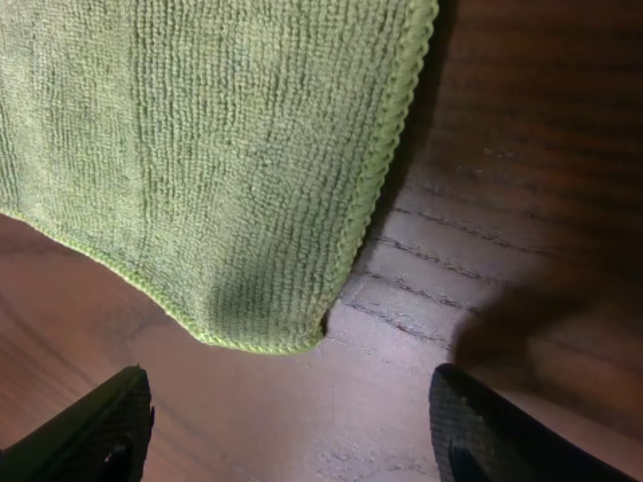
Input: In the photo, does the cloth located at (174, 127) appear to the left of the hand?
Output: Yes.
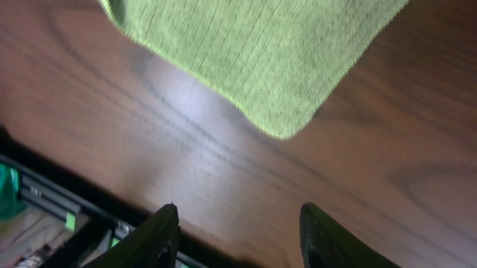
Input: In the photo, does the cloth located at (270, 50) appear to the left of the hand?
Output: No.
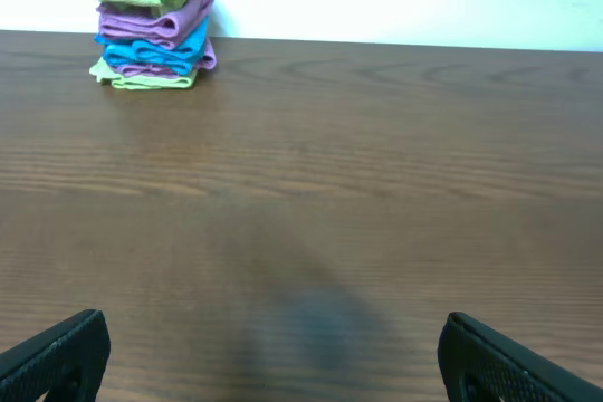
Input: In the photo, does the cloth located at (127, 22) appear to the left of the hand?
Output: Yes.
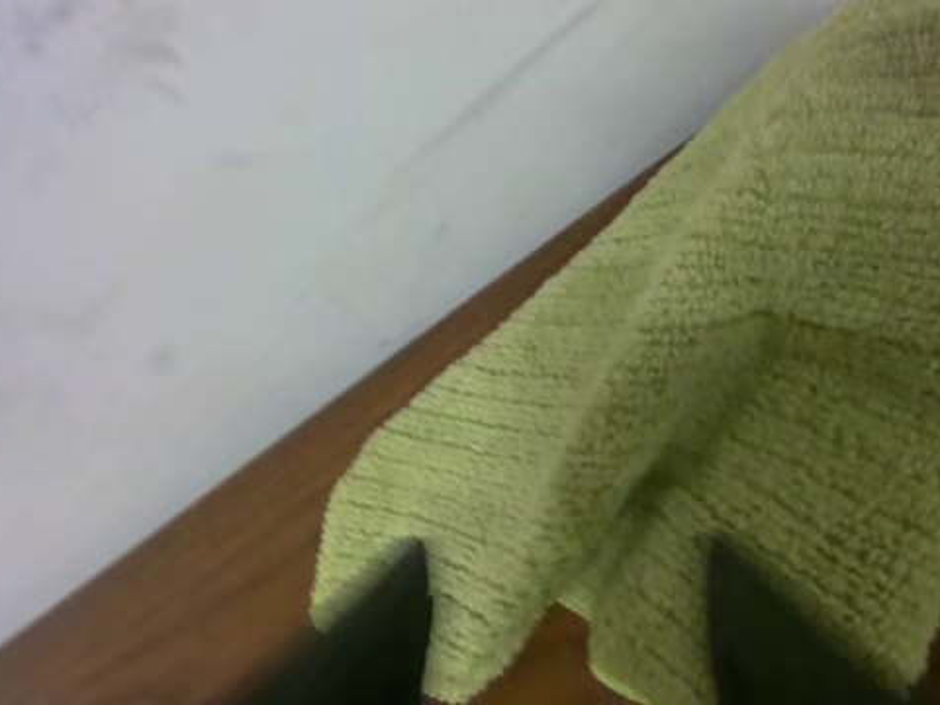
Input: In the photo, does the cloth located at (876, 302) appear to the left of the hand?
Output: No.
